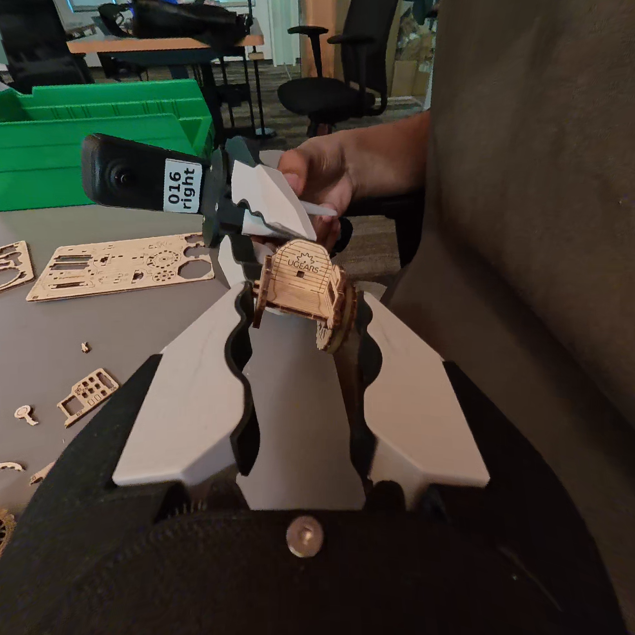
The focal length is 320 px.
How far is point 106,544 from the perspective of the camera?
51 millimetres

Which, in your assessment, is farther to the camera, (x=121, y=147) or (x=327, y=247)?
(x=327, y=247)

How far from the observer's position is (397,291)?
0.857 feet

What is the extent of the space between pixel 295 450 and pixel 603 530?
0.465 feet

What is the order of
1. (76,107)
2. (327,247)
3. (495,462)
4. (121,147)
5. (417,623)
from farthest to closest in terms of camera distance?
(76,107), (327,247), (121,147), (495,462), (417,623)

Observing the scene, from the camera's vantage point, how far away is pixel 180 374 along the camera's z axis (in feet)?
0.28

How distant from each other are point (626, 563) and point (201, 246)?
0.38 metres

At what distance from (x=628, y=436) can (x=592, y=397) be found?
0.057 ft

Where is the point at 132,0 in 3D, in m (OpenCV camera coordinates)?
(-0.662, -1.127, 1.125)

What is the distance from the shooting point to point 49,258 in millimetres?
336

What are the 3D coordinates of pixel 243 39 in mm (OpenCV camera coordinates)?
(-303, -1118, 1281)

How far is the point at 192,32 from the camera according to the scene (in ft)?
4.09

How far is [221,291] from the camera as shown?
29.8 centimetres

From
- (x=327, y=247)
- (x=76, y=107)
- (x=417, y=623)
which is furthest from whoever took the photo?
(x=76, y=107)

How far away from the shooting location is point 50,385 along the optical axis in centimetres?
22.5

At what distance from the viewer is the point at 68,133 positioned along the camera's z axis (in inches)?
13.99

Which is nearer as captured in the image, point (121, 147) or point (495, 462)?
point (495, 462)

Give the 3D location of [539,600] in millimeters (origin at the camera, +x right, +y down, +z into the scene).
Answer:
(31, 39, 44)

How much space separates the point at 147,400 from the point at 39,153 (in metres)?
0.46

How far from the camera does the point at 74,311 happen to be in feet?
0.91

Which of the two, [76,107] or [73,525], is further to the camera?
[76,107]

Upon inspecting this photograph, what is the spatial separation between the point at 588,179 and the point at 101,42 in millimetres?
1768

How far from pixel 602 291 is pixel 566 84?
0.289ft
